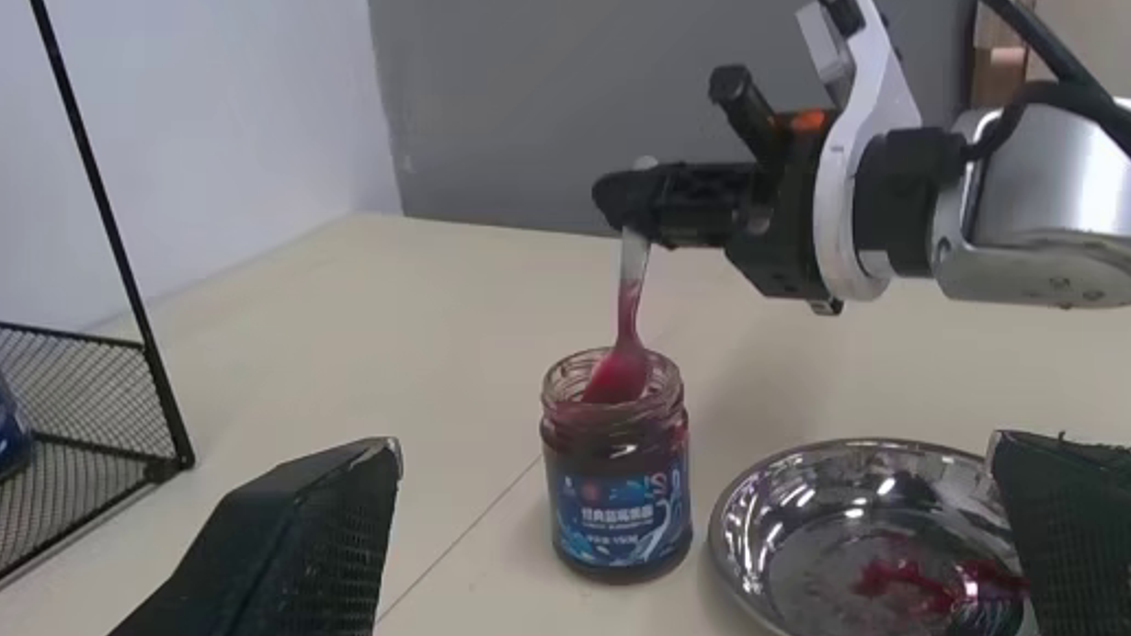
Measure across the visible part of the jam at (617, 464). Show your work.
True span ≈ 5.3 cm
Edges: (545, 468), (686, 462)
Span in pixels = √((686 - 545)² + (468 - 462)²) = 141 px
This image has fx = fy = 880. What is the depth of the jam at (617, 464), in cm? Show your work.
Depth = focal length × true span / span in pixels = 880 × 5.3 / 141 = 33.1 cm
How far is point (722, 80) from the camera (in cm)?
29.3
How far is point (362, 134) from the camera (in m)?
0.89
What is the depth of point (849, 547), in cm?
34.6
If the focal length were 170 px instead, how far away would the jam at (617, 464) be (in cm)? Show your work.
Depth = focal length × true span / span in pixels = 170 × 5.3 / 141 = 6.4 cm
